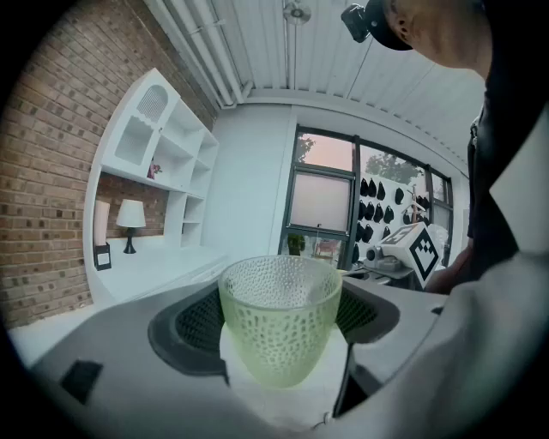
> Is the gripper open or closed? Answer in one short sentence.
The gripper is partly open, with its jaws apart on either side of an object.
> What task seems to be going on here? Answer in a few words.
Picking up or moving a cup
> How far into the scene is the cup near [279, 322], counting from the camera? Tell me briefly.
The depth of the cup near [279, 322] is 4.7 cm.
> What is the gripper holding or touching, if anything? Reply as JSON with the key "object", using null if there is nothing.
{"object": "pale green textured cup"}
